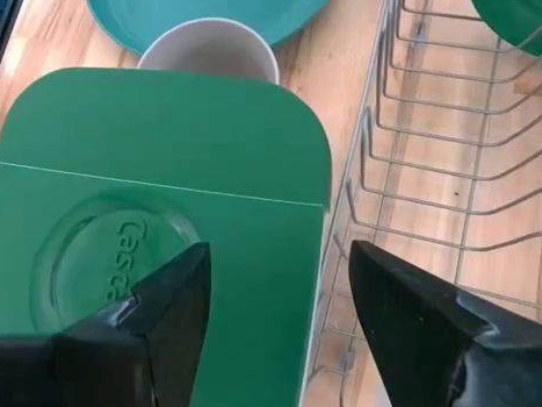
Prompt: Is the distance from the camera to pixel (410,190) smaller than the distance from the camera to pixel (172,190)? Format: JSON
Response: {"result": false}

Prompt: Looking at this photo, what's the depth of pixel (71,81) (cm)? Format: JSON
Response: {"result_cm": 13.9}

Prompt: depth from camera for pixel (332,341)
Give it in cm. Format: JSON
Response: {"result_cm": 29.7}

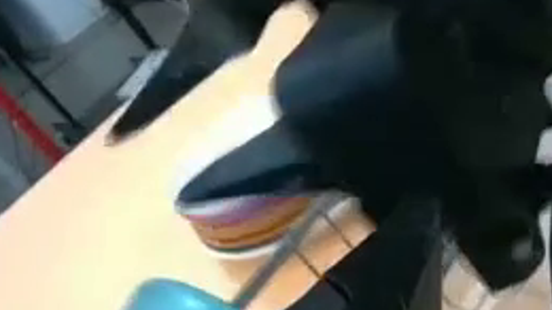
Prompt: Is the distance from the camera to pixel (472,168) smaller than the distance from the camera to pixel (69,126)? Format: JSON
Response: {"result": true}

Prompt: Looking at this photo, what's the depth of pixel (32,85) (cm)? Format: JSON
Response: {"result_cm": 358.3}

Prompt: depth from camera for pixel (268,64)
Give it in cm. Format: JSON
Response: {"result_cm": 103.2}

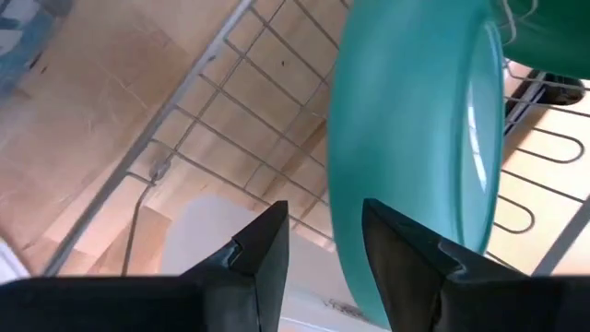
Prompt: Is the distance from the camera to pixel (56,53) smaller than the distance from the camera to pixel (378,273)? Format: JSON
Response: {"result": false}

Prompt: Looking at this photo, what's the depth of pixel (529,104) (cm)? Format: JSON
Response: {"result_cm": 39.7}

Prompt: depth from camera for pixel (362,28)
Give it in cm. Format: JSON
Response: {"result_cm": 11.5}

